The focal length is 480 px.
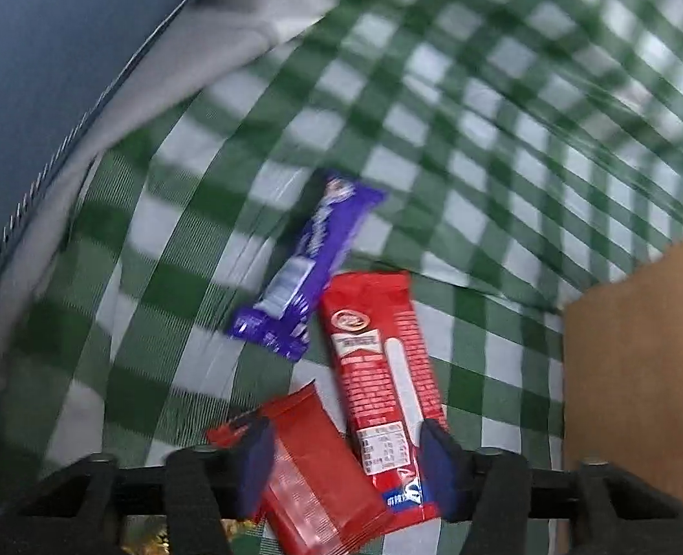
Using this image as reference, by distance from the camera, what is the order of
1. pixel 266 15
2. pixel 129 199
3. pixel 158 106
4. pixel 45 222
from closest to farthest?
pixel 45 222 → pixel 129 199 → pixel 158 106 → pixel 266 15

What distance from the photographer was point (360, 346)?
0.807 ft

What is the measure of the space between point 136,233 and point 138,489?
0.563ft

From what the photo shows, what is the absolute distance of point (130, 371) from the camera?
19.5 centimetres

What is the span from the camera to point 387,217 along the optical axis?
0.993 ft

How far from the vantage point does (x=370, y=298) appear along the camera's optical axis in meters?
0.266

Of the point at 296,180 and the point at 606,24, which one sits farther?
the point at 606,24

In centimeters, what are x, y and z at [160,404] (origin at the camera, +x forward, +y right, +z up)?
(19.4, -7.9, -5.4)

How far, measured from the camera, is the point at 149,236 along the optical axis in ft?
0.757

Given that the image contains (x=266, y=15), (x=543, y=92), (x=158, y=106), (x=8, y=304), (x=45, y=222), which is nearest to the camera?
(x=8, y=304)

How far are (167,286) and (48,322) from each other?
0.229 feet

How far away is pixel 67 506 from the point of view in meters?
0.070

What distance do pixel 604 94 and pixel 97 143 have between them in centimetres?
44.4

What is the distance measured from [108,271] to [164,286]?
38mm

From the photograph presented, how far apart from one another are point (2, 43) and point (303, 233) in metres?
0.172

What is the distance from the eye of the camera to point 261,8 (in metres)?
0.278

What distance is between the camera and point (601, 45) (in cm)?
36.5

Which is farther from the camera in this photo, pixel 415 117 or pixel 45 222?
pixel 415 117

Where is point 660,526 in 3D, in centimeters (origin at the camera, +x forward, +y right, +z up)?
(5.7, 5.1, -3.9)

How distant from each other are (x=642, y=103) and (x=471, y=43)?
189 millimetres

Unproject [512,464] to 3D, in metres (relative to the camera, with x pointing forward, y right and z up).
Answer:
(0.089, 0.035, -0.038)

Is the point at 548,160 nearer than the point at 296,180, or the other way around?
the point at 296,180

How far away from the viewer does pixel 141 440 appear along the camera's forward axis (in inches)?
7.20
